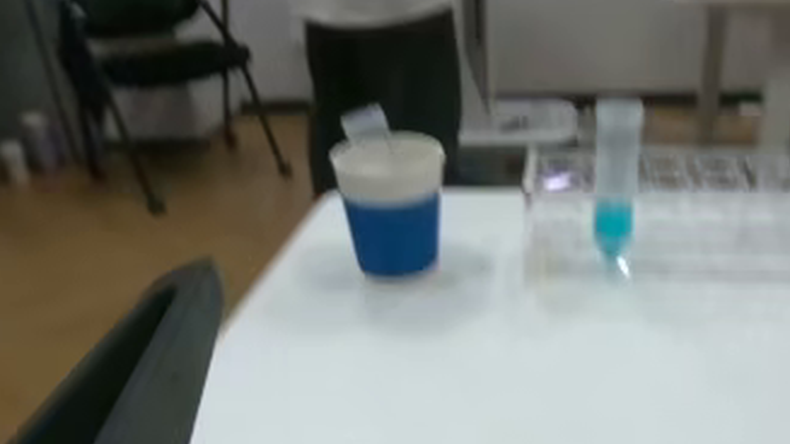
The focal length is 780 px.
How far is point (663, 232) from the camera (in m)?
0.56
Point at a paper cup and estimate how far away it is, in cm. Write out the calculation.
Location: (387, 170)
Opposite edges: (387, 138), (387, 276)
Size in the image = 276 - 138 = 138 px
True size: about 10.0 cm
Depth = focal length * true size / size in the image = 780 * 10.0 / 138 = 56.5 cm
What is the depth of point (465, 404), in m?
0.45
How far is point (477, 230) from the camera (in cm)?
64.1
